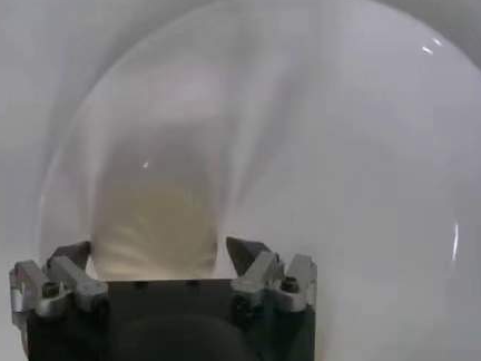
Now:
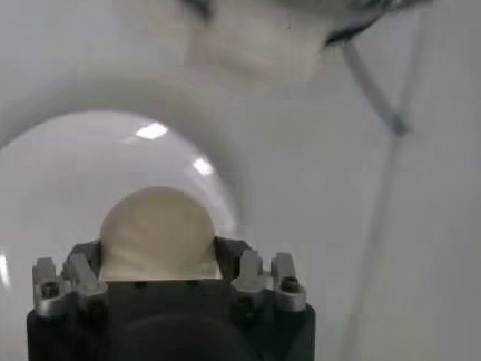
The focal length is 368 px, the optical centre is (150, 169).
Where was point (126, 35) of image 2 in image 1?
out of view
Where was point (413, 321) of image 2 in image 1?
out of view
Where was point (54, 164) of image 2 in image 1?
[180, 102]
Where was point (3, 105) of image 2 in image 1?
[88, 16]
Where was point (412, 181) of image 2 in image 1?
out of view
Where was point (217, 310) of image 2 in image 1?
on the gripper
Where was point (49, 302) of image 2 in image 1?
on the gripper
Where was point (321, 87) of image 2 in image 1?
out of view
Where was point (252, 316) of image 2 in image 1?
on the gripper
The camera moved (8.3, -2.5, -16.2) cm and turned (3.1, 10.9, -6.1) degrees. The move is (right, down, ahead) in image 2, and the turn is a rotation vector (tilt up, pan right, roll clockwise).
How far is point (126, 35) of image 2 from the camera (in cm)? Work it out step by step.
Match in image 1: out of view, so can't triangulate
Depth by eye: about 42.5 cm
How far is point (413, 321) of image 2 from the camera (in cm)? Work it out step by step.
Match in image 1: out of view, so can't triangulate
Depth by eye: about 52.2 cm
